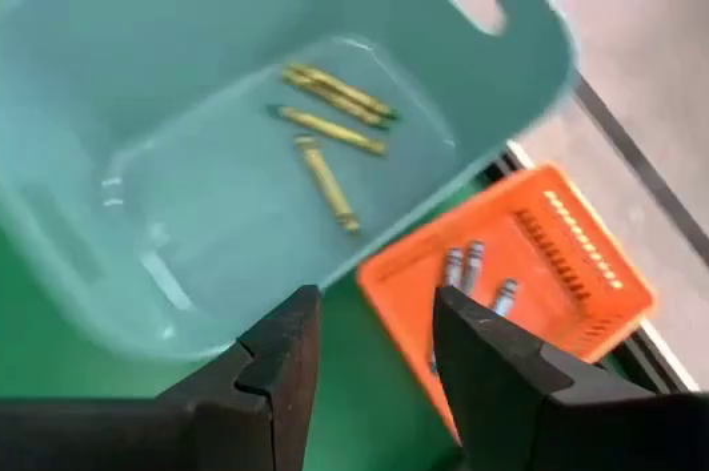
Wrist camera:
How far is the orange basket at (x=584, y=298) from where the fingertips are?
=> The distance from the fingertips to the orange basket at (x=584, y=298) is 9.7 inches.
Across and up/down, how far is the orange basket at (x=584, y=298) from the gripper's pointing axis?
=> To center the orange basket at (x=584, y=298) on the tool axis, the gripper moves 6.1 inches right and 3.5 inches down.
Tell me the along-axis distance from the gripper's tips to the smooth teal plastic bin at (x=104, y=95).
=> Only counting the approach direction, the smooth teal plastic bin at (x=104, y=95) is forward of the fingertip plane by 6.7 inches.
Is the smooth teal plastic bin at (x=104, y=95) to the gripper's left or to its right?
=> To reach the smooth teal plastic bin at (x=104, y=95), the hand has to go left.
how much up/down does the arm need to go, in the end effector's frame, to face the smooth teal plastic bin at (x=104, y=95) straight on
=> To bring the jaws onto the smooth teal plastic bin at (x=104, y=95) vertically in the wrist view, the gripper should travel 1.7 inches up.
